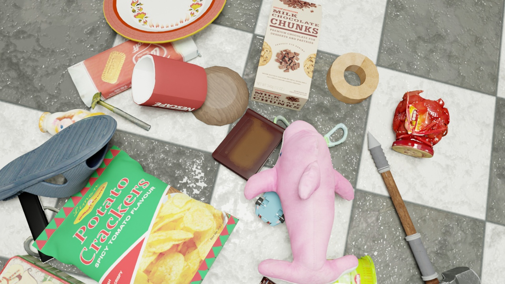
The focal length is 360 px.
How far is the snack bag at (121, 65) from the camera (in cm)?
65.5
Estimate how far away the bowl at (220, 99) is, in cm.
66.0
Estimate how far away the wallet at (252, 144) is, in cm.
64.1
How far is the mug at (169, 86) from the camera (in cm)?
61.8
